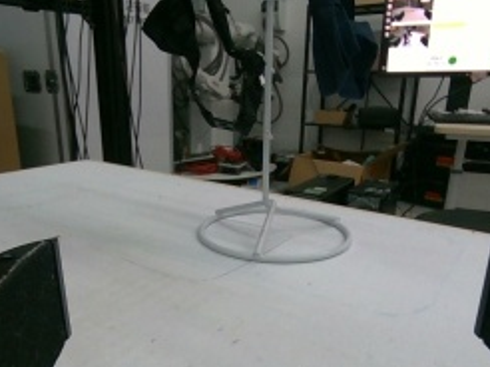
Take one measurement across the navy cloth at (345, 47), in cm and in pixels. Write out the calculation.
True size: about 4.2 cm
Edge pixels: (312, 50), (378, 45)
Size in pixels = sqrt((378 - 312)^2 + (50 - 45)^2) = 66 px
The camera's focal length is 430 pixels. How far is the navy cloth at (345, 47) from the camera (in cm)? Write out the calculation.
Depth = focal length * true size / size in pixels = 430 * 4.2 / 66 = 27.4 cm
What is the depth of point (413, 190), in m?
2.800
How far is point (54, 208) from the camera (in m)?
0.470
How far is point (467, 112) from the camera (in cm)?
153.1
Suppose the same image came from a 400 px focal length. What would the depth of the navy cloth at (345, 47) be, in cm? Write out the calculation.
Depth = focal length * true size / size in pixels = 400 * 4.2 / 66 = 25.5 cm
